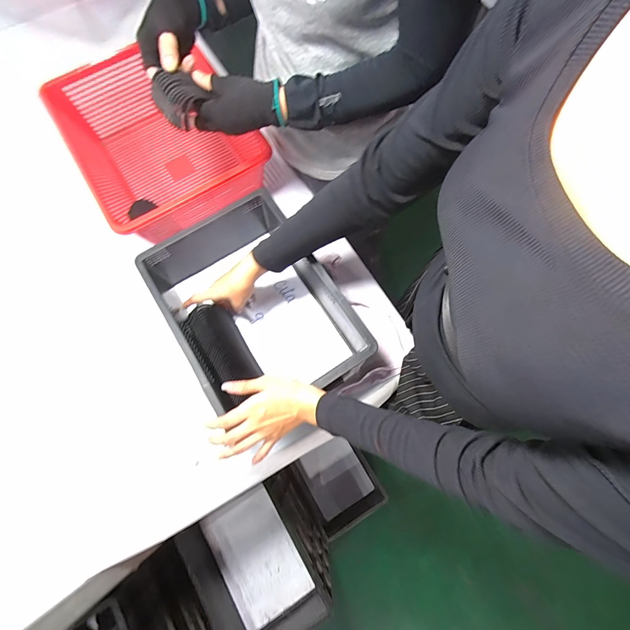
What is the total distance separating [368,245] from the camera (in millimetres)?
815

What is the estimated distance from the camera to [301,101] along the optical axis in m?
0.419

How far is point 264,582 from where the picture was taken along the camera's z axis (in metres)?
0.815

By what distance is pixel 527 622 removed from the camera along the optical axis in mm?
1075

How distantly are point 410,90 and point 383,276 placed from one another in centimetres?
49.4

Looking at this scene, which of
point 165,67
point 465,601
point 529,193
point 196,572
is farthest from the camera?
point 465,601

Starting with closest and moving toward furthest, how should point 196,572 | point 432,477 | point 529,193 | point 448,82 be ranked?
point 529,193 → point 448,82 → point 432,477 → point 196,572

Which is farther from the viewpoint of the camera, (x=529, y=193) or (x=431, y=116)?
(x=431, y=116)

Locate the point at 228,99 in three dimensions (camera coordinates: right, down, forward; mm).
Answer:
(-117, -292, 426)

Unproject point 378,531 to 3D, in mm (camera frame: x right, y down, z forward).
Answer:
(231, 785, 1142)

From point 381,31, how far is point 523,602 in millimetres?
1651

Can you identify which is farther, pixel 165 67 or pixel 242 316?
pixel 242 316

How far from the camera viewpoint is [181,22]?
42.7 centimetres

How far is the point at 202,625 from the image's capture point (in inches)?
31.52

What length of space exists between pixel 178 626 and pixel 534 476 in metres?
0.943

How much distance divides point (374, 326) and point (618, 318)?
45.4cm

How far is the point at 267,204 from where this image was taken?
566 mm

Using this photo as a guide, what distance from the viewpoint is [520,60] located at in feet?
0.665

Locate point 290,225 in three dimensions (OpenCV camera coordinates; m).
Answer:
(-0.034, -0.127, 0.445)

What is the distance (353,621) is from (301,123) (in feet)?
4.689

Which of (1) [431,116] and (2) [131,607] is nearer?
(1) [431,116]

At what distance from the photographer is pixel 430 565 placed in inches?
43.60

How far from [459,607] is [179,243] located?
1.446 m
